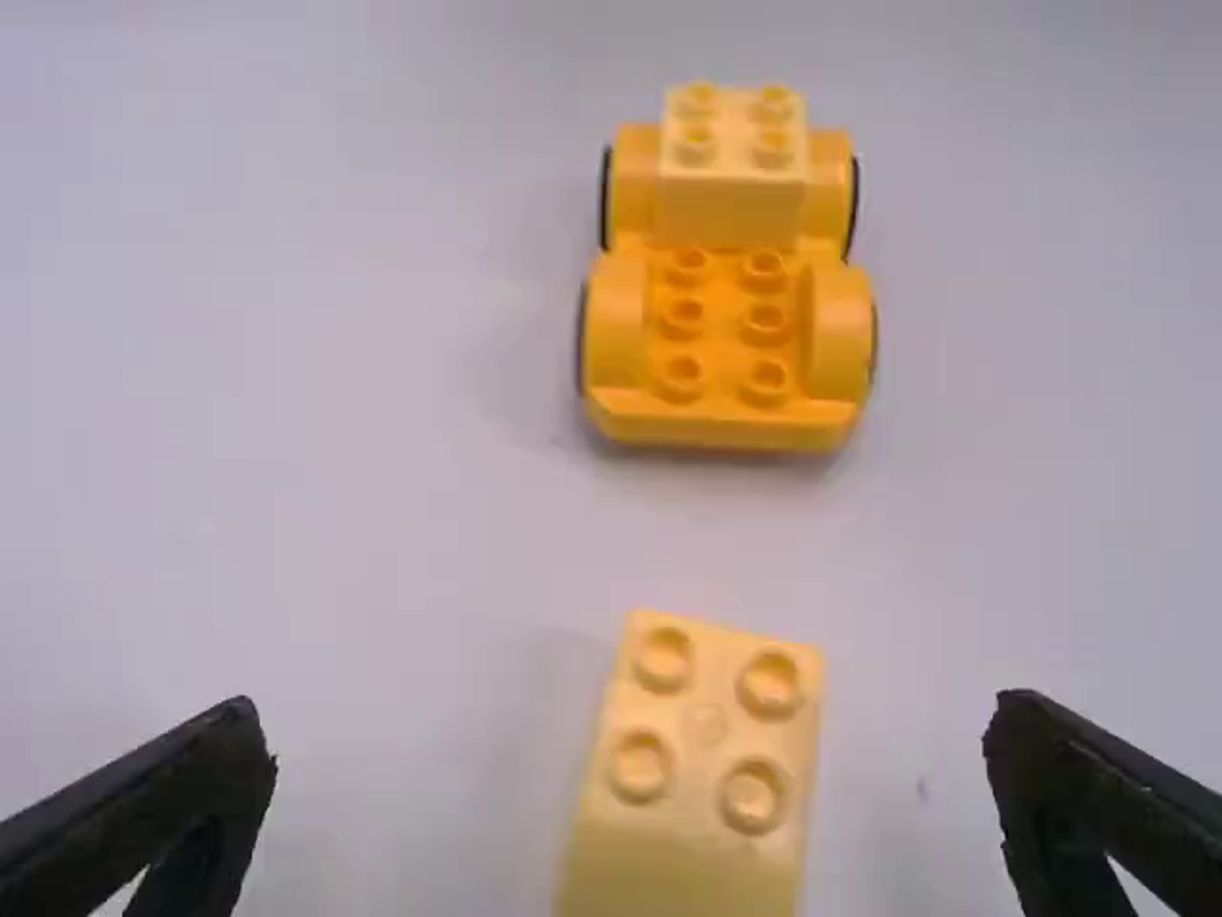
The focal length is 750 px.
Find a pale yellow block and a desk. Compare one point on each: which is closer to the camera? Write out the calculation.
Pale yellow block: pixel (692, 841), depth ≈ 9.7 cm
Desk: pixel (327, 461), depth ≈ 16.3 cm
Comparison: 9.7 < 16.3
Closer to the camera: pale yellow block
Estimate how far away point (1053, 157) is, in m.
0.221
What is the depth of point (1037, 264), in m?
0.196
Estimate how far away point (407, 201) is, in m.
0.213
